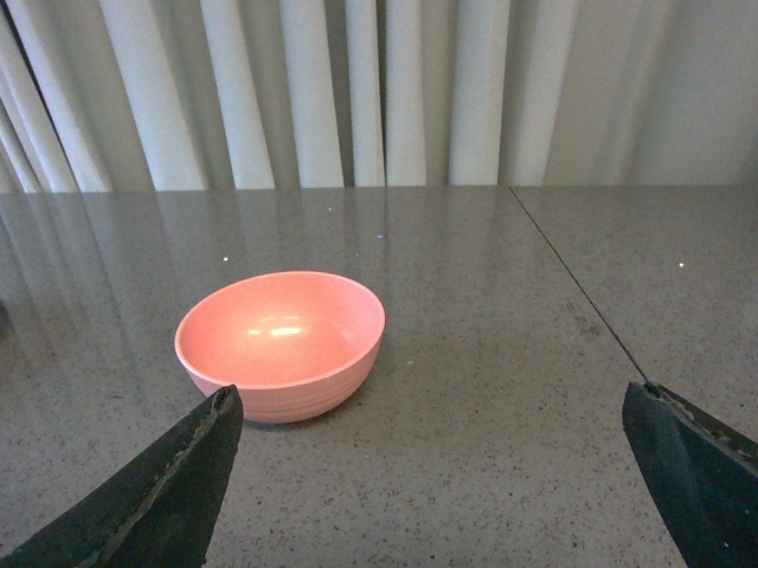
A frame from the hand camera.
Does the bowl at x=293, y=337 appear on the left or right relative to the tool tip? Reply in plain English. Left, I think.
How far past the fingertips, in the pointing direction, is the bowl at x=293, y=337? Reply in plain English. 23.1 cm.
